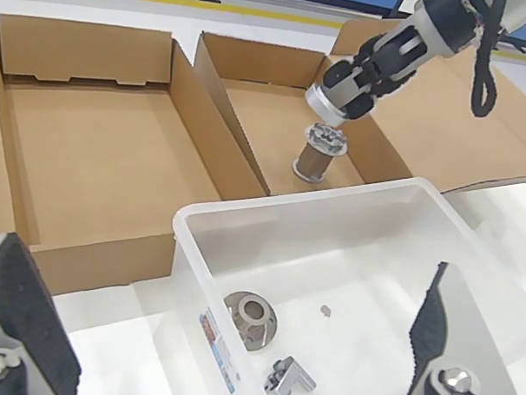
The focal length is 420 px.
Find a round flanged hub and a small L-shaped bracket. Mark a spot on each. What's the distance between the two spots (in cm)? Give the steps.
Round flanged hub: pixel (253, 317), depth ≈ 37.7 cm
Small L-shaped bracket: pixel (291, 379), depth ≈ 35.0 cm
Offset across the image ≈ 5.7 cm
Depth offset = 37.7 - 35.0 = 2.7 cm
Straight-line distance = √(offset across the image² + depth offset²) = √(5.7² + 2.7²) = 6.3 cm
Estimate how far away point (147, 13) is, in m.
1.633
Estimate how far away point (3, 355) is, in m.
0.086
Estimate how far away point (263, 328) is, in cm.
37.4
